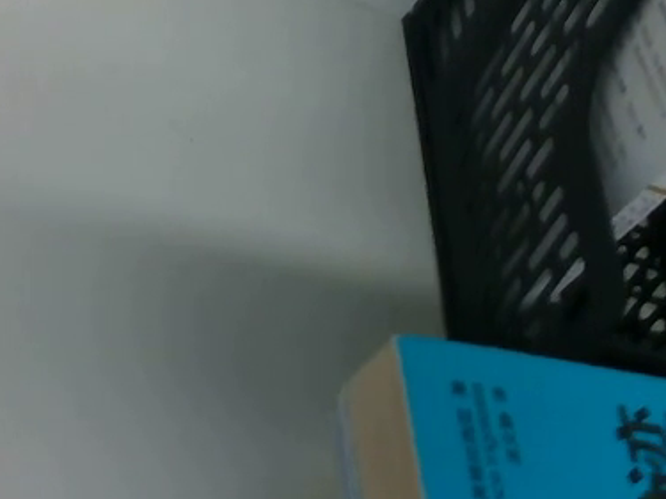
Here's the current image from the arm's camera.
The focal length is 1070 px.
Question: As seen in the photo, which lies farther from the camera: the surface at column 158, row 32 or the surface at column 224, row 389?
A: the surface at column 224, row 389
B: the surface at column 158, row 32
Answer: B

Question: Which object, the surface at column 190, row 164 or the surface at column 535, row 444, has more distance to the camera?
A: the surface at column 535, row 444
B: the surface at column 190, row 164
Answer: B

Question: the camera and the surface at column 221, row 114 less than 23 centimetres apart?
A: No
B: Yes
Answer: A

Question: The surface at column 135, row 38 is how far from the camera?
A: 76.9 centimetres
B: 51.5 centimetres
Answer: B

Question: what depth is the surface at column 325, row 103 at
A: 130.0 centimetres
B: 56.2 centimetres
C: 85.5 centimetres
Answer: B

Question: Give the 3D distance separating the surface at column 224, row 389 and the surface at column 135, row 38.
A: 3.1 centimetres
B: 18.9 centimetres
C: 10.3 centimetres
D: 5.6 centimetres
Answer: B

